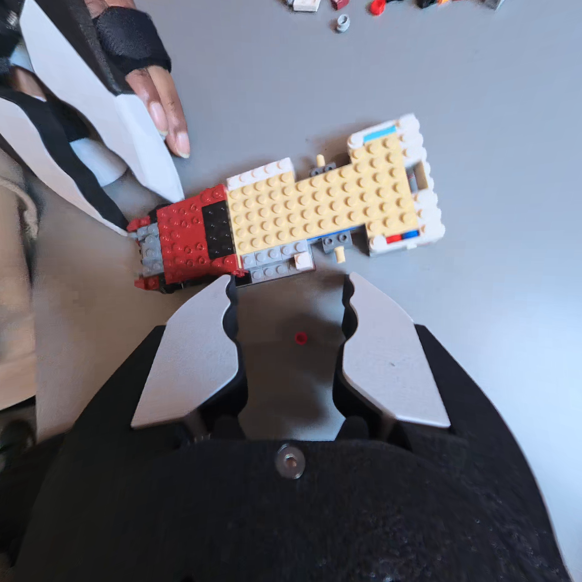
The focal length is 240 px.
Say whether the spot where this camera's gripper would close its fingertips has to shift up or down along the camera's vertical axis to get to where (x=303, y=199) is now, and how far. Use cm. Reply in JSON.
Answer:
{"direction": "up", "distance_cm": 4.2}

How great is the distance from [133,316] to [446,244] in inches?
8.61

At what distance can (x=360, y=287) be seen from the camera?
4.42 inches

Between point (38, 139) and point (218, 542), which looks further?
point (38, 139)

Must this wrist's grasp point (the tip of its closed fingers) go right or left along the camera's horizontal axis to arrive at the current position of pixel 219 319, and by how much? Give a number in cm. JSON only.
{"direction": "left", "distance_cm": 2.7}

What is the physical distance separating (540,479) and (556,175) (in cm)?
15.0

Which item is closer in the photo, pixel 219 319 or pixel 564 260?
pixel 219 319

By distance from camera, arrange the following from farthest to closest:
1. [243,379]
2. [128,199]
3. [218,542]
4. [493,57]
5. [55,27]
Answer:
[128,199] > [493,57] > [55,27] > [243,379] > [218,542]

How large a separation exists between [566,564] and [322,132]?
25.8 cm

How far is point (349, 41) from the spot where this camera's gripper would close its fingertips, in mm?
151

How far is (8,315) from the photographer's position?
0.20 meters

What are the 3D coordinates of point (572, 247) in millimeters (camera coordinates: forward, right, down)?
(120, 138, -21)

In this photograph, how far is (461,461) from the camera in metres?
0.05

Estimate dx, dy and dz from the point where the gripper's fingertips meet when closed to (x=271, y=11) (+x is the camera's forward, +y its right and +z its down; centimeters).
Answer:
(2.2, -1.3, -18.2)

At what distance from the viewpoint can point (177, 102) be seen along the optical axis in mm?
149

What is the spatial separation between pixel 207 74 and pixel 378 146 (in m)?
0.14

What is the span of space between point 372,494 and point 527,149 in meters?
0.17

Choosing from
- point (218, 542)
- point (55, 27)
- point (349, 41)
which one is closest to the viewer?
point (218, 542)

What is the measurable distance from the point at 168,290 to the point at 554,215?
21.7 cm

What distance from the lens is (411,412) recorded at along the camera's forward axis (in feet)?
0.20

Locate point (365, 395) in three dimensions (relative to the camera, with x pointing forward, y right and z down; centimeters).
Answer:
(6.6, 2.0, 2.8)

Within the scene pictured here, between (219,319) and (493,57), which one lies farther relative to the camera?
(493,57)

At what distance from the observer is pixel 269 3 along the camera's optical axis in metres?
0.17

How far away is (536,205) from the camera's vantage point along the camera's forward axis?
0.12m

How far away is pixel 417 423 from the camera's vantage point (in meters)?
0.06

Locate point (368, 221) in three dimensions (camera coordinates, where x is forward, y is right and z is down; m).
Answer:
(0.127, 0.040, -0.036)

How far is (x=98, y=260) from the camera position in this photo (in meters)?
0.20
